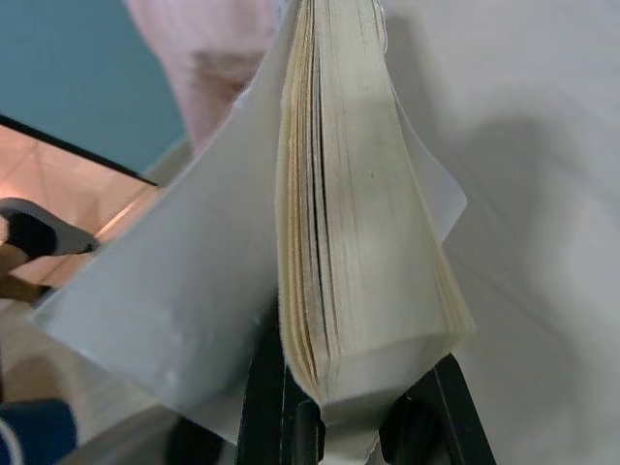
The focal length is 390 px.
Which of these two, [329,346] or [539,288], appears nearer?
[329,346]

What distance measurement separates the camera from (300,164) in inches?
2.90

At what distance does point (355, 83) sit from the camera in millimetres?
83

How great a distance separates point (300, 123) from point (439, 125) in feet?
0.57

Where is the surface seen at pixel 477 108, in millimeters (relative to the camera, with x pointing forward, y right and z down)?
(221, 95, -67)

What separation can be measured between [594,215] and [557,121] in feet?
0.17

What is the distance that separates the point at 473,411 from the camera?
61 millimetres

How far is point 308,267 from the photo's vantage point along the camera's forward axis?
6.3cm

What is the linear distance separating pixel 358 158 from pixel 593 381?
6.47 inches

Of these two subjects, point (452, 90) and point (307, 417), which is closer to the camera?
point (307, 417)

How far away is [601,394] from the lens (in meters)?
0.16

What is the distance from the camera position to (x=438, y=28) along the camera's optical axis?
0.812 ft

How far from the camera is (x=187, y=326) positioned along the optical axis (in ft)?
0.23

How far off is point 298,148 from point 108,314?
45mm

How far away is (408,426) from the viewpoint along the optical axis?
2.55 inches

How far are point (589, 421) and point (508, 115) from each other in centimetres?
15.0

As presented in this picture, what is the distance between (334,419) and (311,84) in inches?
2.55

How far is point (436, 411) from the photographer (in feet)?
0.20

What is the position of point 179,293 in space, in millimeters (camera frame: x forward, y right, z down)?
(70, -23, 12)

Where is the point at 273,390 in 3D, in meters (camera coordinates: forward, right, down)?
(0.064, -0.006, 0.027)

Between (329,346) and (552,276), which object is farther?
(552,276)
